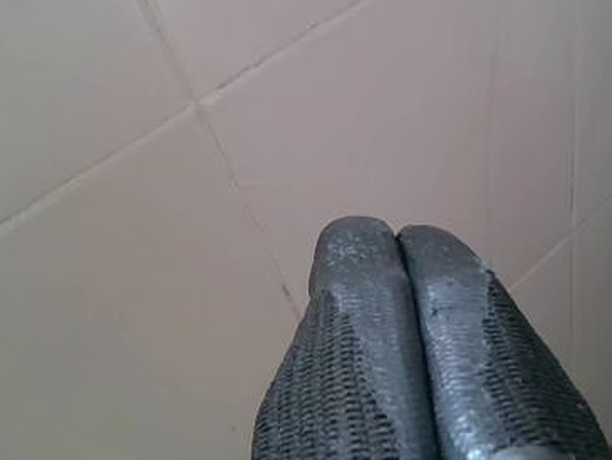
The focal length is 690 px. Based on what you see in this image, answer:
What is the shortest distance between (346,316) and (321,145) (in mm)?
214

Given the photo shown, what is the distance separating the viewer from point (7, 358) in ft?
0.789

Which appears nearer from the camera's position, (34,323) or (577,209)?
(34,323)

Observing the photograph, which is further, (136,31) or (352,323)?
(136,31)

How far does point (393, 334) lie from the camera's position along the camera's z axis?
0.214ft

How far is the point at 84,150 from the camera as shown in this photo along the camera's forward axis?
21.5cm

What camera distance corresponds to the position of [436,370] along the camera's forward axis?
0.210 ft

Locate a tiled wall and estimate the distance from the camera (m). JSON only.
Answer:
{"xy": [64, 27], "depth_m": 0.190}

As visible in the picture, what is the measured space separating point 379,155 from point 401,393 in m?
0.247

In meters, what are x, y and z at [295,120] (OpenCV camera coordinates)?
(-0.004, -0.043, 0.261)

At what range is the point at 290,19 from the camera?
0.234 meters

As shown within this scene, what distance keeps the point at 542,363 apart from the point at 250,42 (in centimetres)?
18.6

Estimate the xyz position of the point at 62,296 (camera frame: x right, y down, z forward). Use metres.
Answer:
(-0.082, 0.022, 0.239)

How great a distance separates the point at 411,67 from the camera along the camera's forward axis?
0.286 meters

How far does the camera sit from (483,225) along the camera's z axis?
384 millimetres

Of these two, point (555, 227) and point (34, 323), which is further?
point (555, 227)

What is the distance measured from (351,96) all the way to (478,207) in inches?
5.18

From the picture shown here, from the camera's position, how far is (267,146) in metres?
0.260
